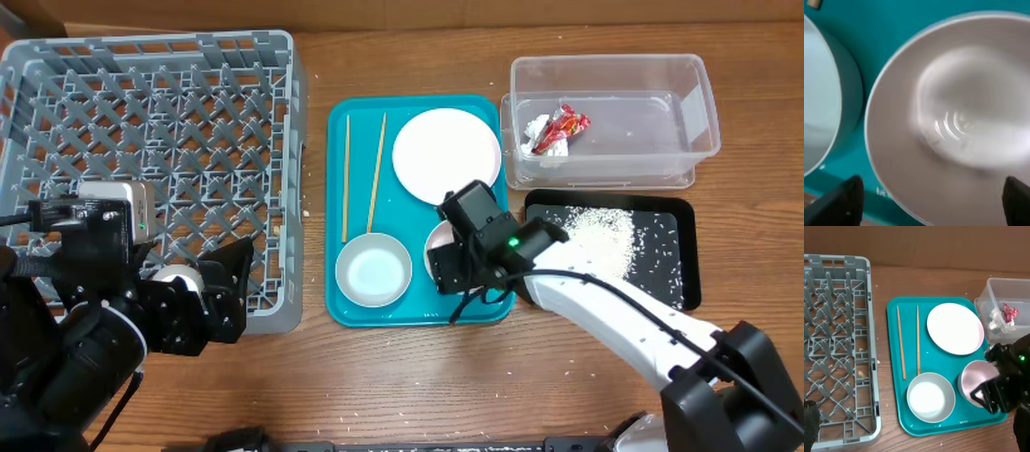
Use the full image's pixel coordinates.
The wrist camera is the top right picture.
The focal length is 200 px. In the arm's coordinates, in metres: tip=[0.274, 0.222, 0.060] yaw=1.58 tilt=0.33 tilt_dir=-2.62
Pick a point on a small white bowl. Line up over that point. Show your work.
Small white bowl: pixel (997, 125)
Where the gripper would land: (944, 151)
Error right in the picture ≈ 0.036 m
Error up in the picture ≈ 0.020 m
Picture right, in the arm's axes = (cos(yaw), sin(yaw)) = (cos(1.58), sin(1.58)) = (-0.009, 1.000)
Picture up, in the arm's axes = (-sin(yaw), cos(yaw)) = (-1.000, -0.009)
Move = error right · picture right + error up · picture up = 0.036 · (-0.009, 1.000) + 0.020 · (-1.000, -0.009) = (-0.020, 0.036) m
Target = tip + move = (0.274, 0.222) + (-0.020, 0.036) = (0.254, 0.258) m
Length of the move = √((-0.020)² + 0.036²) = 0.041 m
Lined up before the move (within 0.02 m)? 0.041 ≥ 0.02, so no
